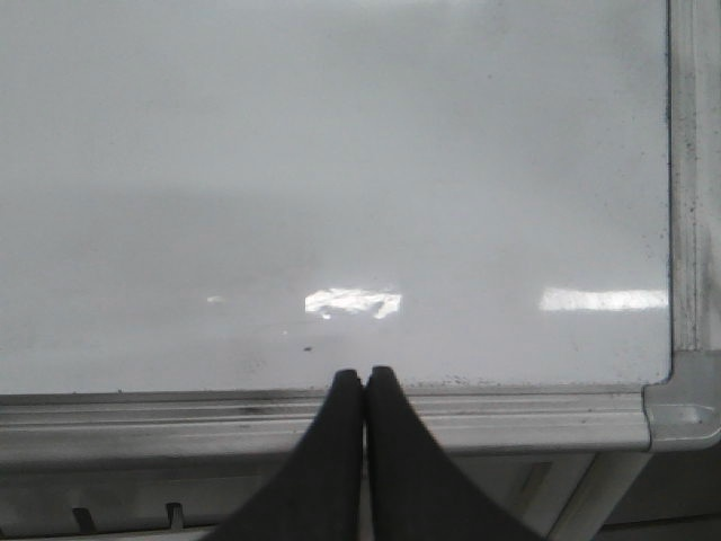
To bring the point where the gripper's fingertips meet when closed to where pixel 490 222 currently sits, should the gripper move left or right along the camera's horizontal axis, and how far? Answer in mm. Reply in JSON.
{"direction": "right", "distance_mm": 39}

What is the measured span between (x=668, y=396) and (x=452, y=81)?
0.121 metres

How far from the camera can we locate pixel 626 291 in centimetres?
18.2

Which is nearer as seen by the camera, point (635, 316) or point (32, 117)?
point (32, 117)

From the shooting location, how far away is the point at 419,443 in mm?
83

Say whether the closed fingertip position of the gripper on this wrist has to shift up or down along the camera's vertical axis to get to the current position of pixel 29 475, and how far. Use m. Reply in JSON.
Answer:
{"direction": "down", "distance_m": 0.029}

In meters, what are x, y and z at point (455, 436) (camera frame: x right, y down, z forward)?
(0.027, 0.053, 0.164)

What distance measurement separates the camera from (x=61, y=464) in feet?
0.485

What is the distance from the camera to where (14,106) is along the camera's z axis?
0.508 feet

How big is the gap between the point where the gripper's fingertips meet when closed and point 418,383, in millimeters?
56

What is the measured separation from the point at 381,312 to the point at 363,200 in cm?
3.5

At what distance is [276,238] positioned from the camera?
6.53 inches

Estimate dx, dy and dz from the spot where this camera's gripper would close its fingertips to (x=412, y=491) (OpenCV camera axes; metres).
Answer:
(0.005, -0.002, -0.047)

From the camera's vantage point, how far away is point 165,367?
159 millimetres

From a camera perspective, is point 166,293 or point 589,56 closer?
point 166,293

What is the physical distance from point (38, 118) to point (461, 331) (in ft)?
0.452

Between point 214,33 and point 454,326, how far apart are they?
0.375 ft

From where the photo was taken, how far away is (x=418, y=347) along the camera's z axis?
17.1cm

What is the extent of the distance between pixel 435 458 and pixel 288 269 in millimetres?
97

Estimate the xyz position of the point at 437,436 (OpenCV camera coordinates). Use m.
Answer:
(0.021, 0.052, 0.163)

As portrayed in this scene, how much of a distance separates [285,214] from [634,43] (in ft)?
0.427

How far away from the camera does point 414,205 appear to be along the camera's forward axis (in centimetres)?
17.3

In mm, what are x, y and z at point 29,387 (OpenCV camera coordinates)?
(-92, 35, 153)

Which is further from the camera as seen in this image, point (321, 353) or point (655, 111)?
point (655, 111)

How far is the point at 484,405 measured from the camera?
0.170 m
